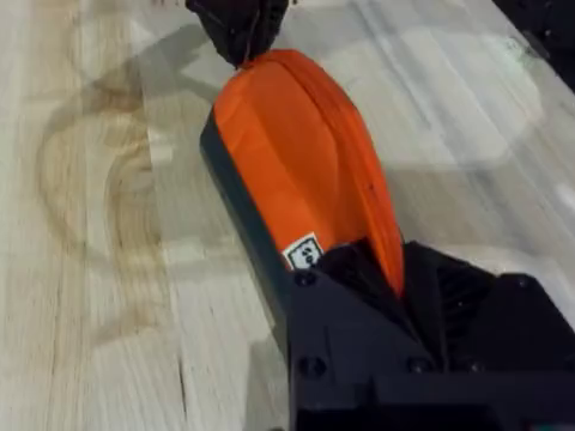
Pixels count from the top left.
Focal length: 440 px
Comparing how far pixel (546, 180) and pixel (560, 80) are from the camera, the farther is pixel (560, 80).
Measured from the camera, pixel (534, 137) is 37 centimeters away.
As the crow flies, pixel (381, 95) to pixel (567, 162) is 16 centimeters.
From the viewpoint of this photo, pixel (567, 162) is 36 centimeters away.
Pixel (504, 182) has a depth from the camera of 34 centimeters.
